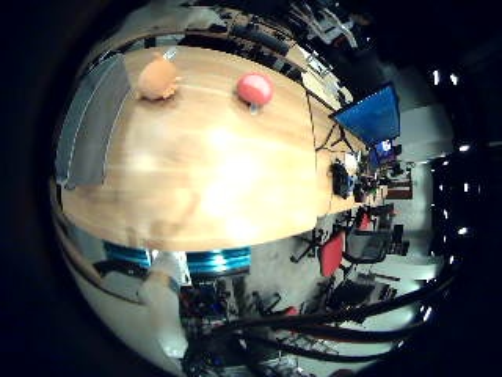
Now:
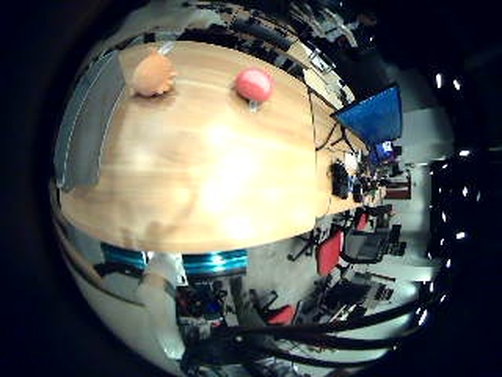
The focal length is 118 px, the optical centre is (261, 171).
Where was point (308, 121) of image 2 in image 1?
[307, 123]
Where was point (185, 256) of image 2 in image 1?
[189, 255]
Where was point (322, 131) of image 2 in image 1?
[321, 132]
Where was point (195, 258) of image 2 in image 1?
[198, 258]
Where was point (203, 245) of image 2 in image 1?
[206, 244]
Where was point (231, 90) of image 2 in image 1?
[233, 94]
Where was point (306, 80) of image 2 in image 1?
[304, 83]
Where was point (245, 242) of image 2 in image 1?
[247, 241]
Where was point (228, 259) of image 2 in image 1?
[231, 258]
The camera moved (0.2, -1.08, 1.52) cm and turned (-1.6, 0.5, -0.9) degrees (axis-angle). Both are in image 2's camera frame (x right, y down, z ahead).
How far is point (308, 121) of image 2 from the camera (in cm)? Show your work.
Match in image 1: (307, 123)
Lens distortion: small
With the camera's turn undone = (307, 123) rotated by (1.6, -0.5, 0.9) degrees = (307, 120)
Disparity in x = 307 - 308 = -1 px, too small to triangulate
Depth by eye ~ 50.2 cm
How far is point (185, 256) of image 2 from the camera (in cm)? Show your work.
Match in image 1: (189, 255)
Lens distortion: too large to triangulate
Depth by eye ~ 27.5 cm
